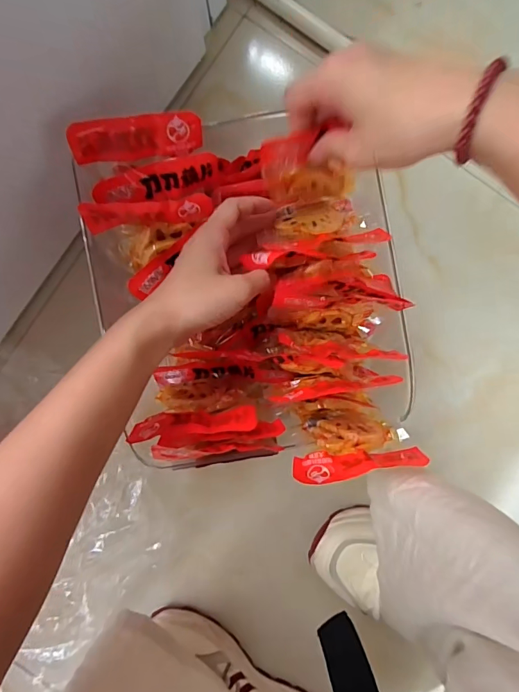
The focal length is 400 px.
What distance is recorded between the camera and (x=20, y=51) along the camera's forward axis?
34.9 cm

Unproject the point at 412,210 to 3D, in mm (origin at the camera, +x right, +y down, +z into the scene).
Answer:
(182, -161, 468)

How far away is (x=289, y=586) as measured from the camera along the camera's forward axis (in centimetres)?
49.2

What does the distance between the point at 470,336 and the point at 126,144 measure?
0.418 metres

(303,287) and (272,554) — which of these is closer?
(303,287)

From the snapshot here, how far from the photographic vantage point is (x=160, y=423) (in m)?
0.333

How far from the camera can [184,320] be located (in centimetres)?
26.5

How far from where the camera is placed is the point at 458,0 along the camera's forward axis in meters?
0.460

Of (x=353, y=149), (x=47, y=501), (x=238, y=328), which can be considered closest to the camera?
(x=47, y=501)

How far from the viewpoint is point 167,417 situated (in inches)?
13.20

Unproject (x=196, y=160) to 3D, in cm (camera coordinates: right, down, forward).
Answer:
(-5.1, -15.1, 32.4)

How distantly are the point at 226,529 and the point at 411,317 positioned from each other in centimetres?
34.2

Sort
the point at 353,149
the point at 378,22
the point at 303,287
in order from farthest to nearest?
the point at 378,22 > the point at 303,287 > the point at 353,149

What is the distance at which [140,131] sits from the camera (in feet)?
1.020

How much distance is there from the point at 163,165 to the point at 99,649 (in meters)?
0.405

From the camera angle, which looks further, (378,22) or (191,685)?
(378,22)

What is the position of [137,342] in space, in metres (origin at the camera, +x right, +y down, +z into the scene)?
(-0.076, -0.002, 0.250)

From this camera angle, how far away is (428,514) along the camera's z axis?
0.896 ft

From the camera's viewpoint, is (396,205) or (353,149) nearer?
(353,149)

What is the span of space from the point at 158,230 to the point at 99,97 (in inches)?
7.52

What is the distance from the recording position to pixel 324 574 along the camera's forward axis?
0.426 m

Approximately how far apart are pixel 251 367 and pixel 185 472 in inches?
6.50

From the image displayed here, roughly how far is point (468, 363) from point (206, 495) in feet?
1.156
